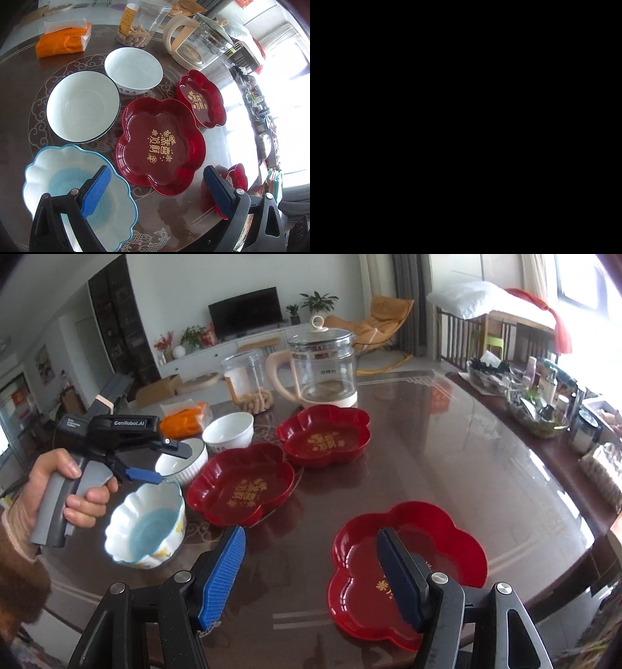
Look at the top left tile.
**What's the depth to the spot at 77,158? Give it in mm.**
137 mm.

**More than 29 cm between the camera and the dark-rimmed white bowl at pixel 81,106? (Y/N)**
N.

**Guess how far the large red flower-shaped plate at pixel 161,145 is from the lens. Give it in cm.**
23.1 cm.

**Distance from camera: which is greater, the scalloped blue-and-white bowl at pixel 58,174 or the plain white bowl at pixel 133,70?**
The plain white bowl.

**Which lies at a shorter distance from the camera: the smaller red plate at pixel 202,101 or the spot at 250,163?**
The smaller red plate at pixel 202,101.

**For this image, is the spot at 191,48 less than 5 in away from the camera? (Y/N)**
N.

